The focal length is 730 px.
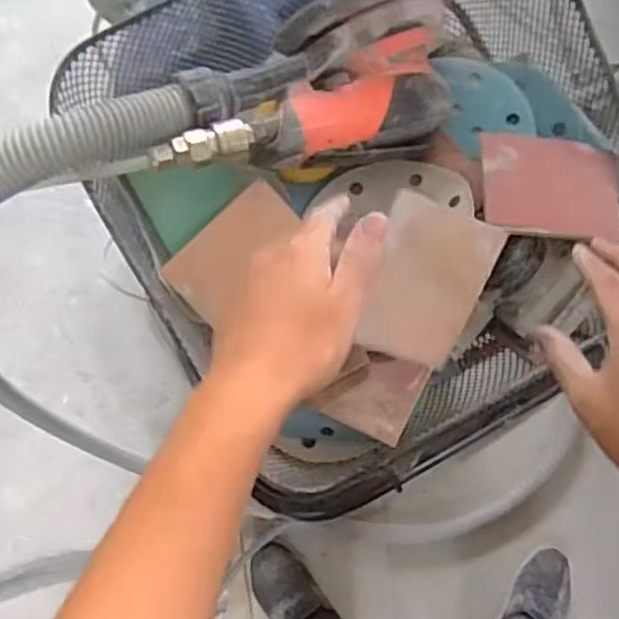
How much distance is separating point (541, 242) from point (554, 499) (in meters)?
0.884

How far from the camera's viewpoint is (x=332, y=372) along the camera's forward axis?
0.393m

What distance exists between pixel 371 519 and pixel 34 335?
0.667 metres

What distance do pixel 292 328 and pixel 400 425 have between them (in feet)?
0.509

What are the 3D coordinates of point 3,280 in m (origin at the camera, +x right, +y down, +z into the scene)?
(-0.534, -0.051, 1.266)

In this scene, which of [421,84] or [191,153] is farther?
[421,84]

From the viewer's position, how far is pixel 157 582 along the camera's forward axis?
314 millimetres

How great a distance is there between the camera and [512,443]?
1.249m

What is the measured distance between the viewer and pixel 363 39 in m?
0.499

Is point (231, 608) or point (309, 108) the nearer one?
point (309, 108)

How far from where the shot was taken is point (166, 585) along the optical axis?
1.037 feet

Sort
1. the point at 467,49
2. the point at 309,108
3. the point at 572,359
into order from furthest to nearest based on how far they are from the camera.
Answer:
the point at 467,49, the point at 309,108, the point at 572,359

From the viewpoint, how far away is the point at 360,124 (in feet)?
1.642

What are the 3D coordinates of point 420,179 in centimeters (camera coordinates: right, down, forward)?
(8.3, -9.8, 55.3)

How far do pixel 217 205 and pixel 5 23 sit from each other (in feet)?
3.476

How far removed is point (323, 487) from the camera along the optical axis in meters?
0.510

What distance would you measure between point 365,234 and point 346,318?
0.056 meters

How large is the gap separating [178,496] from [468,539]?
3.394ft

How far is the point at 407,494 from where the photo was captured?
4.075 ft

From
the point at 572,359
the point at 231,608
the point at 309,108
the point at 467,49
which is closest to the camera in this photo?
the point at 572,359

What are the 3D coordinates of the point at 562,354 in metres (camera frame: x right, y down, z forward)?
(0.157, 0.028, 0.449)

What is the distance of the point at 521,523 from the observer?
1268 mm

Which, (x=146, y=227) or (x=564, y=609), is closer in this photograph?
(x=146, y=227)
